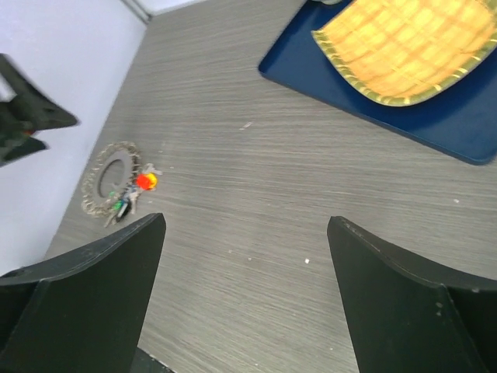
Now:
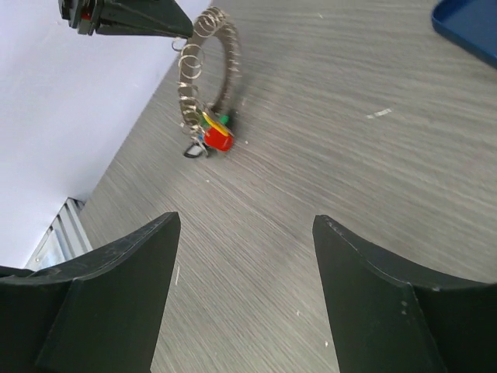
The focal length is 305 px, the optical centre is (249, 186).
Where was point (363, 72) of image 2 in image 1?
[232, 106]
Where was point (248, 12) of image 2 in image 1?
[152, 86]
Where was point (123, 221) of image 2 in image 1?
hidden
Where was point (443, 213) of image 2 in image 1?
[288, 164]
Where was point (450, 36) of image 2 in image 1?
[269, 78]
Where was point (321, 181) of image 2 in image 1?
[224, 173]
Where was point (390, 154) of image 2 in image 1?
[257, 145]
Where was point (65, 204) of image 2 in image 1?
hidden
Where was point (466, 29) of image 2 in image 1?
[276, 73]
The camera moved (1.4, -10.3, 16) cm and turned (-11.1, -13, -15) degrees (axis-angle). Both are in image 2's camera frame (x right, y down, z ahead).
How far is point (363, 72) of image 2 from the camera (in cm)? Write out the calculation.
Same point in image 1: (232, 106)
Lens distortion: small
Without the rotation = (232, 106) rotated by (11.1, 13, 15) degrees = (334, 44)
Disparity in x = 334 - 363 = -29 px
Pixels from centre = 334 - 249 = 85 px
Depth = (focal length * move right - pixels from centre * move ahead) / disparity = (305 * 1.4 - 85 * 16) / (-29) = (427 - 1360) / (-29) = -933 / (-29) = 32.2 cm
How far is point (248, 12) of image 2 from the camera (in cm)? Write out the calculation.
Same point in image 1: (152, 86)
Lens distortion: small
Without the rotation = (152, 86) rotated by (11.1, 13, 15) degrees = (257, 6)
Disparity in x = 257 - 248 = 9 px, too small to triangulate
Estimated depth: about 48.2 cm
